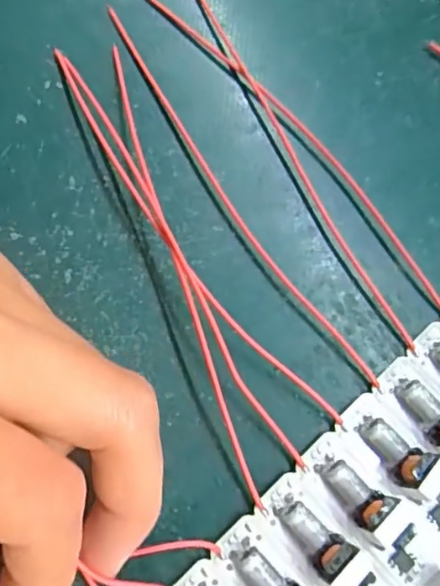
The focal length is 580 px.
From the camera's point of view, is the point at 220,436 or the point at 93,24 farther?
the point at 93,24

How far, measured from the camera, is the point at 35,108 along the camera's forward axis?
172mm

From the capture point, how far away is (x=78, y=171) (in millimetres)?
169

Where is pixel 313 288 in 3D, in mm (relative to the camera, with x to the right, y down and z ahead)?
(27, -1, 169)

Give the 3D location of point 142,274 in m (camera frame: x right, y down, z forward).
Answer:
(-0.022, -0.005, 0.165)

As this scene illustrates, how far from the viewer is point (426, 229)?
0.177 meters

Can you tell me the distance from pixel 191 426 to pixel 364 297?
0.061 meters

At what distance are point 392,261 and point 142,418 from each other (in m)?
0.091

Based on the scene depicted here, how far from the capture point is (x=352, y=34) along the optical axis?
18.7 centimetres

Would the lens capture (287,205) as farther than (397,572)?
Yes

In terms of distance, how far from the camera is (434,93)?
18.6 centimetres

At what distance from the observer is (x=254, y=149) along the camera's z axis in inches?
6.94

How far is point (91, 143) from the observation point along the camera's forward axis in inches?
6.73

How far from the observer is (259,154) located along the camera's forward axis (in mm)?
176

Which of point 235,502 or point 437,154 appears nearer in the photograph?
point 235,502

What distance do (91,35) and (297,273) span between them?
0.328 feet

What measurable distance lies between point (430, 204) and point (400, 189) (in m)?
0.010

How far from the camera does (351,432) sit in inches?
6.26

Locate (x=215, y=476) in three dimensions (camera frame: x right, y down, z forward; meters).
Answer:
(-0.001, 0.048, 0.156)

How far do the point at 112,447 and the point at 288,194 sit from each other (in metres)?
0.093

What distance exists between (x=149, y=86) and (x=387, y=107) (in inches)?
2.99
